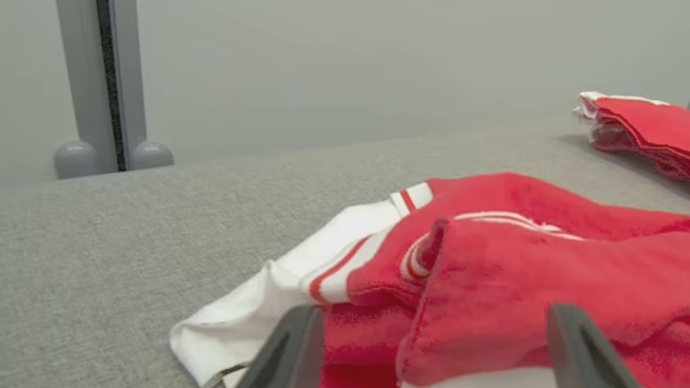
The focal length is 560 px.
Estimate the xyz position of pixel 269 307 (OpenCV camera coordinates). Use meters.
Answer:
(-0.026, 0.040, 0.201)

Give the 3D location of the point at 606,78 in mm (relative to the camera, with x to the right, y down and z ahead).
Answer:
(455, -206, 961)

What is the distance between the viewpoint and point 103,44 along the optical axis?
0.601 metres

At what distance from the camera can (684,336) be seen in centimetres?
12.3

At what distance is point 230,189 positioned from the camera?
13.33 inches

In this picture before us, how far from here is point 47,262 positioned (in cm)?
25.6

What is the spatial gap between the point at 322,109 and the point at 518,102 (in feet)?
1.116

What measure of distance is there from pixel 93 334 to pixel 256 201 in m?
0.128

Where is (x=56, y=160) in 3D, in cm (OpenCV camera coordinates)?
(-28.1, -3.0, 61.9)

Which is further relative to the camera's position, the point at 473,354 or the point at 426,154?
the point at 426,154

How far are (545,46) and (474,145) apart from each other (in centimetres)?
48.2

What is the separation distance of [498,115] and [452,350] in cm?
80.0

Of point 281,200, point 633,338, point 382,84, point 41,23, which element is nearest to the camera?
point 633,338

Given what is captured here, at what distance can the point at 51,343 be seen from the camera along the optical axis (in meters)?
0.211

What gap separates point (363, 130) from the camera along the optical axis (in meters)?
0.774

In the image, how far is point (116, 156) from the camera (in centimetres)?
65.4

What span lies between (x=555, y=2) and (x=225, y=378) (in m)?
0.786

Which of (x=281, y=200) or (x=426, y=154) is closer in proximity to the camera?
(x=281, y=200)

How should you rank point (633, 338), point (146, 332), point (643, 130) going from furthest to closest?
point (643, 130) → point (146, 332) → point (633, 338)

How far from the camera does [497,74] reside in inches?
33.00

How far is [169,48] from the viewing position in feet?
2.007

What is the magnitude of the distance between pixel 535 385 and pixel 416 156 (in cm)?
30.5
